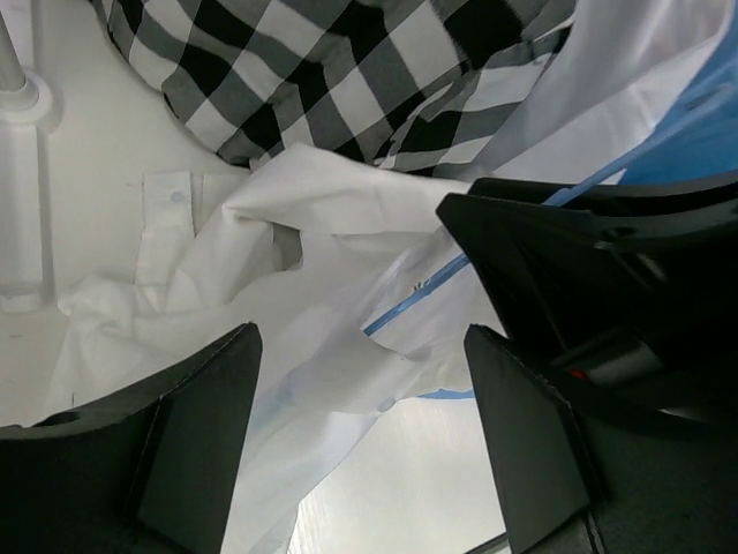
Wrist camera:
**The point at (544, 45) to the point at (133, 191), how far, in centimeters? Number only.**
36.3

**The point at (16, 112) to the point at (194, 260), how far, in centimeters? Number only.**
18.4

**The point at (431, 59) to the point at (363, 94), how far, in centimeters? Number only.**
6.5

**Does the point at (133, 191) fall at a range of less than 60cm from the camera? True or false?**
True.

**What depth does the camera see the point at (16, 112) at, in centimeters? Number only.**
36.9

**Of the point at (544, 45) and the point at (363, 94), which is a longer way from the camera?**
point at (363, 94)

